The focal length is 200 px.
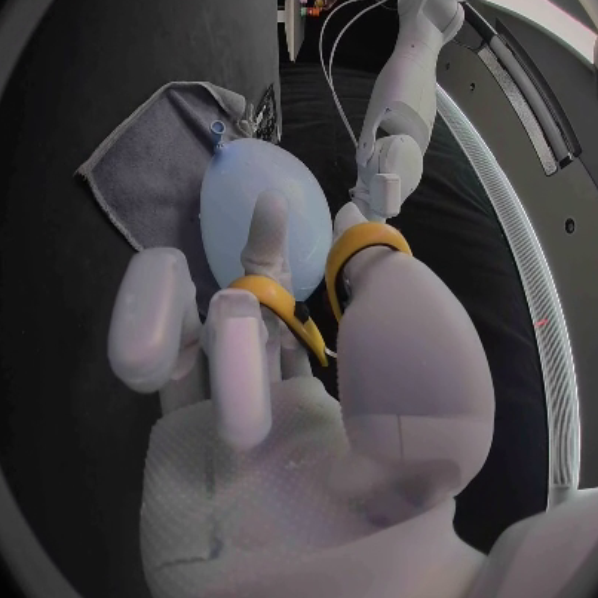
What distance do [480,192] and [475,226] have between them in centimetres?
39.4

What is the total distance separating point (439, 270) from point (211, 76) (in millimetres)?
1084

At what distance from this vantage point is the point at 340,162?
3.596ft

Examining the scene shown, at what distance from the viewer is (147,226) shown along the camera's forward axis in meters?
0.143

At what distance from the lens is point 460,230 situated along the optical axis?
966mm

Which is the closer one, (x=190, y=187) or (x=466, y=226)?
(x=190, y=187)

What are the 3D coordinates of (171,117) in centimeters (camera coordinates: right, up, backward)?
(-13.0, 13.9, -14.3)

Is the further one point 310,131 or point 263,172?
point 310,131

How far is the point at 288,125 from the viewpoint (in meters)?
1.238

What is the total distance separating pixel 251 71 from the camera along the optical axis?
1.023ft

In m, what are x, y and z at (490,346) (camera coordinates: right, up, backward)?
(0.988, -0.219, -0.738)

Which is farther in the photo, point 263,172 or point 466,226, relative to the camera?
point 466,226

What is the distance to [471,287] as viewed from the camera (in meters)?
0.846

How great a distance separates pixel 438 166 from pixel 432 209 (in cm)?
46.0

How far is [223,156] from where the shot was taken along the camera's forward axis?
0.167 meters

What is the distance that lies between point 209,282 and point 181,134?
155 mm

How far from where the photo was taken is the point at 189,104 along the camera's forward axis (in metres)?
0.161

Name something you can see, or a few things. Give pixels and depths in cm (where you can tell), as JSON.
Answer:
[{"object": "yellow handles", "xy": [337, 266]}, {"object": "balloon", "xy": [230, 205], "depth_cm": 17.4}]
